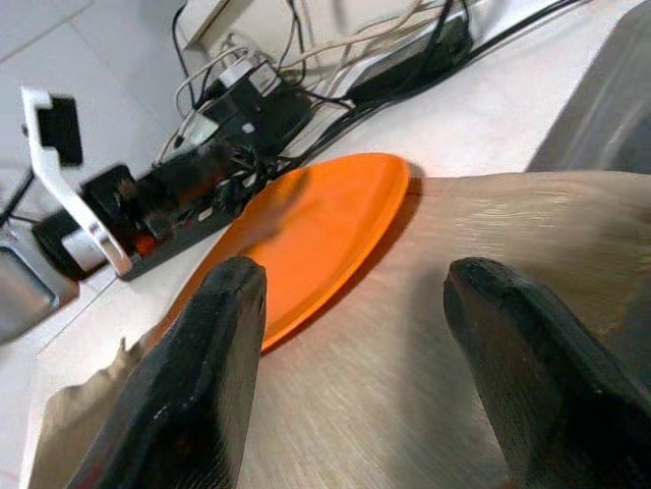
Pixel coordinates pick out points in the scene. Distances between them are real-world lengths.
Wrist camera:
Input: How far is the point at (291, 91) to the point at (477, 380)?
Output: roughly 58.3 cm
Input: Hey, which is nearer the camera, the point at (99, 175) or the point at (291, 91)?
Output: the point at (99, 175)
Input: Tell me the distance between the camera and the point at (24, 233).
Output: roughly 25.6 cm
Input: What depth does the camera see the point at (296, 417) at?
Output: roughly 16.5 cm
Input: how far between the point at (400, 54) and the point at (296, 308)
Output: roughly 32.9 cm
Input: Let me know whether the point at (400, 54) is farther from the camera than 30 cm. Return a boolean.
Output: true
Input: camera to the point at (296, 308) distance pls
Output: roughly 23.3 cm
